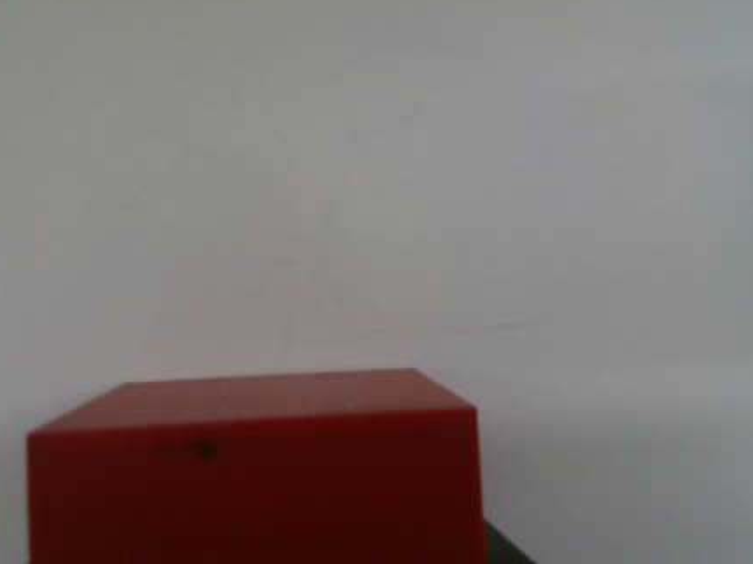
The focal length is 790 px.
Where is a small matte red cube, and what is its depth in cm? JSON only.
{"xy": [251, 470], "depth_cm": 8.4}
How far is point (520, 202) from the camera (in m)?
0.12
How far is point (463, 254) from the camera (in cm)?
12.1
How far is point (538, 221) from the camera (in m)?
0.12
